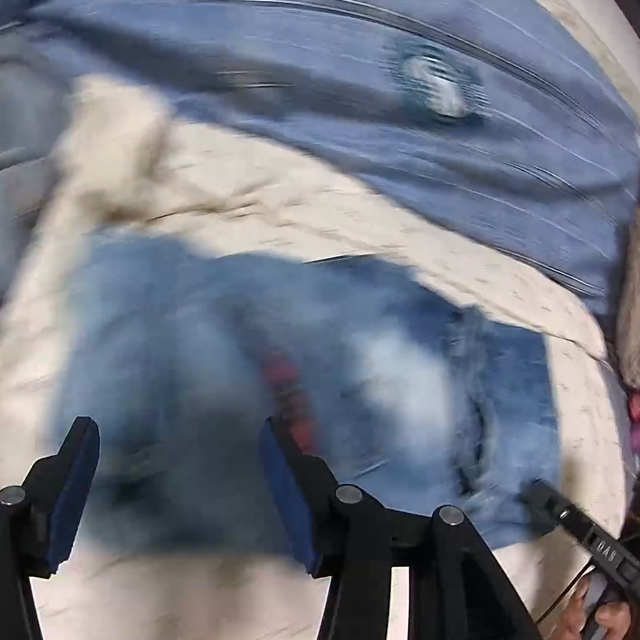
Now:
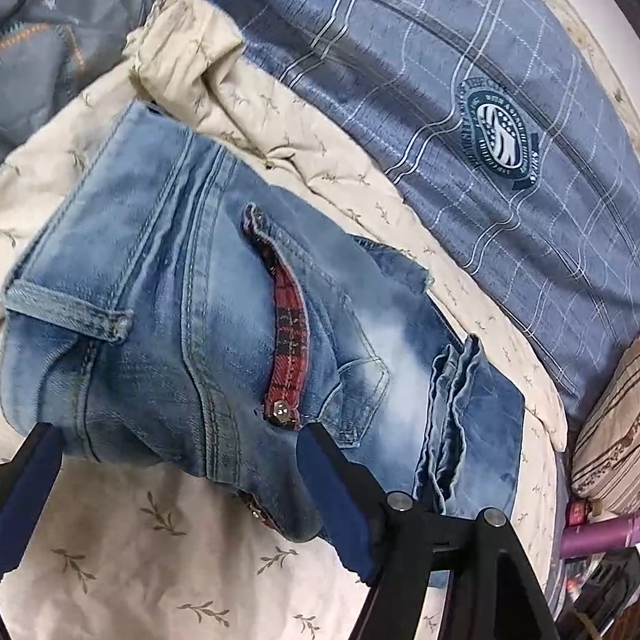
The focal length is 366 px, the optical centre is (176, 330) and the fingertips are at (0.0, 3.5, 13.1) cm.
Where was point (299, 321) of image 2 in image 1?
[299, 387]
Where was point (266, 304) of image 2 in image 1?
[265, 385]
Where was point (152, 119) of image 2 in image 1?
[107, 249]
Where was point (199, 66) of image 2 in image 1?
[131, 160]
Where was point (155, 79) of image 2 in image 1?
[97, 191]
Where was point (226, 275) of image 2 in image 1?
[222, 376]
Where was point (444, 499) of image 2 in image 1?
[484, 474]
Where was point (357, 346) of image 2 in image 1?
[358, 374]
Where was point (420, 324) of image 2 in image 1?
[417, 316]
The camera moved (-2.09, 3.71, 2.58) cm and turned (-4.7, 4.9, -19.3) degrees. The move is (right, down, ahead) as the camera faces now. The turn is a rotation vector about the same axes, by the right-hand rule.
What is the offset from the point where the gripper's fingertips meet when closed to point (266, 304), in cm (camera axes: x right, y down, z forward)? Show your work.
In image 1: (265, 385)
Lens distortion: small
Without the rotation = (265, 385) rotated by (4.7, -4.9, 19.3) degrees = (215, 375)
Disparity in y = 375 - 304 = 71 px
Pixels from centre = 375 - 330 = 45 px
Depth = (focal length · move down - pixels from centre · move ahead) / disparity = (366 · 3.71 - 45 · 2.58) / 71 = (1357.86 - 116.1) / 71 = 1241.76 / 71 = 17.5 cm
Right of the camera = (x - centre x) · depth / focal length = (266 - 176) · 17.5 / 366 = 4.3 cm
Down from the camera = (y - centre y) · depth / focal length = (304 - 330) · 17.5 / 366 = -1.2 cm
Offset = (right, down, depth) - fingertips = (4.3, -1.2, 17.5) - (0.0, 3.5, 13.1) = (4.3, -4.7, 4.4) cm
If I closed now, would that point be between the fingertips? no
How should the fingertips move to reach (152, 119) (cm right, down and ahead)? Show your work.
In image 1: (107, 249)
Lens distortion: too large to triangulate
Depth ≈ 17.5 cm
Right of the camera ≈ -1.3 cm
Down from the camera ≈ -11.4 cm
Offset = (right, down, depth) - fingertips = (-1.3, -11.4, 17.5) - (0.0, 3.5, 13.1) = (-1.3, -14.9, 4.4) cm
If I closed now, would that point be between the fingertips? no
